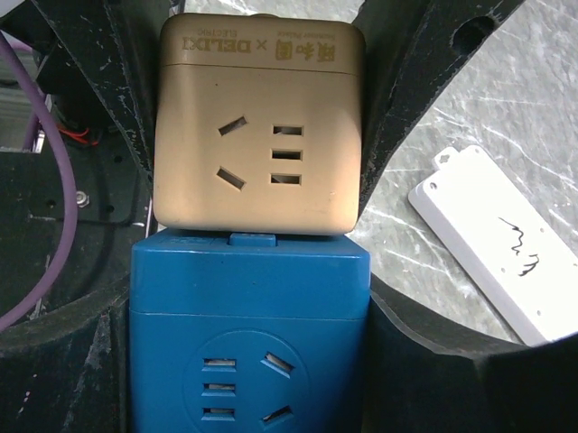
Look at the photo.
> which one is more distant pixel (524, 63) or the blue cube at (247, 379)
Pixel (524, 63)
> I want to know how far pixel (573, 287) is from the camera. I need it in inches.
Approximately 13.0in
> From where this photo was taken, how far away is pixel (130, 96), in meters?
Approximately 0.096m
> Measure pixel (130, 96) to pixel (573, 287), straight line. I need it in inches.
Approximately 14.6in
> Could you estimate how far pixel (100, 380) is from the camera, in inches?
Approximately 3.3in
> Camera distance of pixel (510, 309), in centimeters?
Approximately 32.5cm
